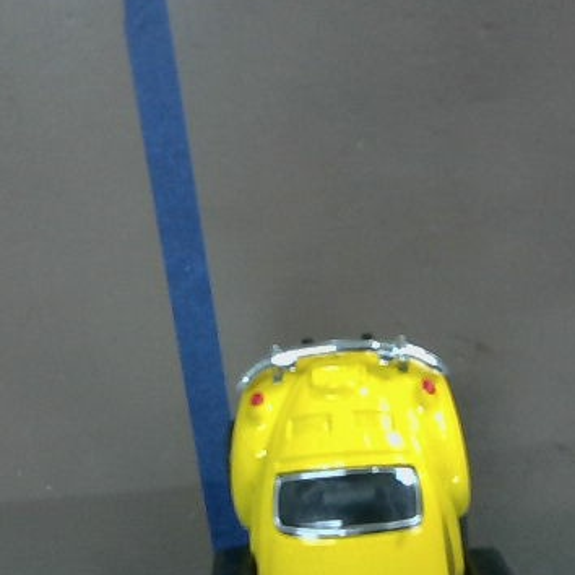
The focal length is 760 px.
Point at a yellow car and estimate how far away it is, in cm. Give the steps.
Location: (351, 486)
Edges: (251, 531), (459, 522)
Size in the image = √((459 − 251)² + (531 − 522)²) = 208 px
Actual size ≈ 4.0 cm
Distance from the camera = focal length × actual size / size in the image = 760 × 4.0 / 208 = 14.6 cm
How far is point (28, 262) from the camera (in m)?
0.179
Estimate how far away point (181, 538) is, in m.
0.193
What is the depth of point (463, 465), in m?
0.151
